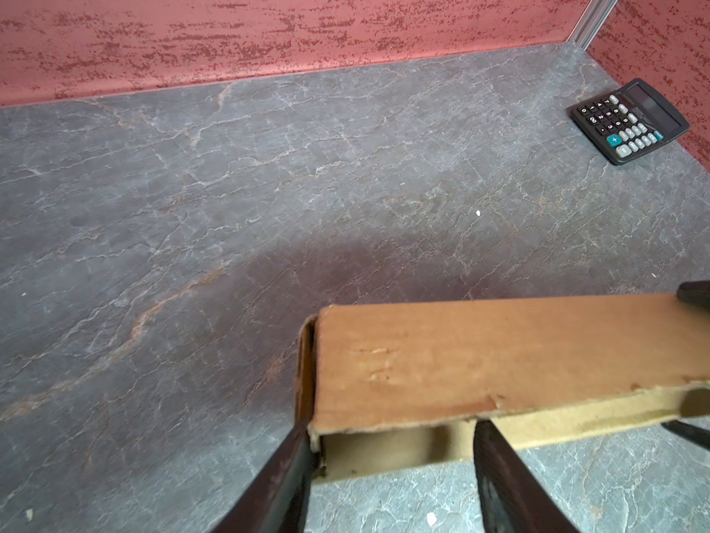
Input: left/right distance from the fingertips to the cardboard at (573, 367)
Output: Right 6.4 cm.
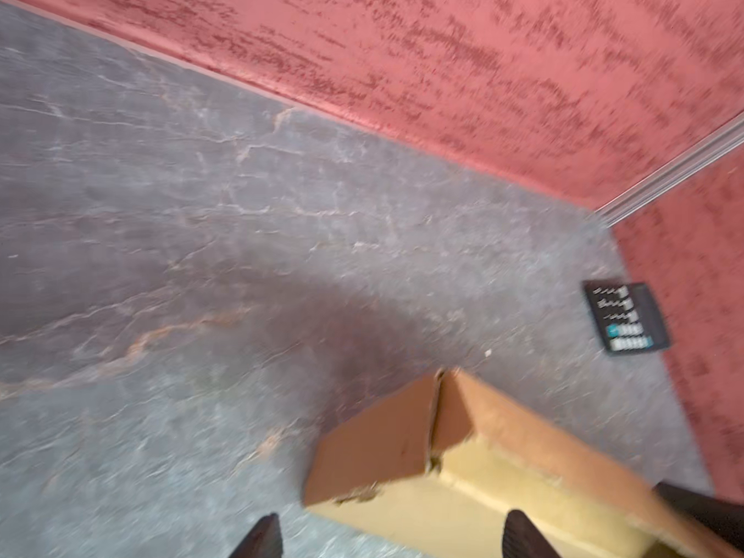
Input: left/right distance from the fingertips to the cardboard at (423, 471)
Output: Right 1.6 cm.
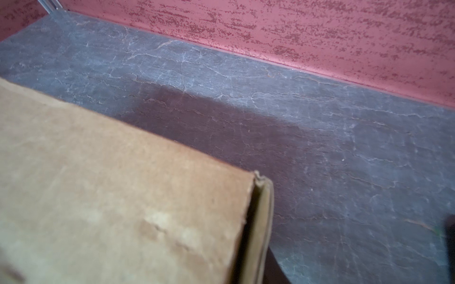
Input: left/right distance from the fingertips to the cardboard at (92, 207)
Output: Left 5.6 cm.
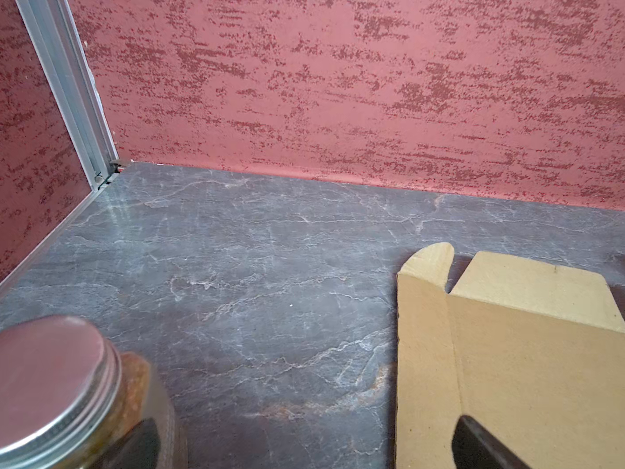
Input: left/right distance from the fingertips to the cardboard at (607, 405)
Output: Right 22.7 cm.
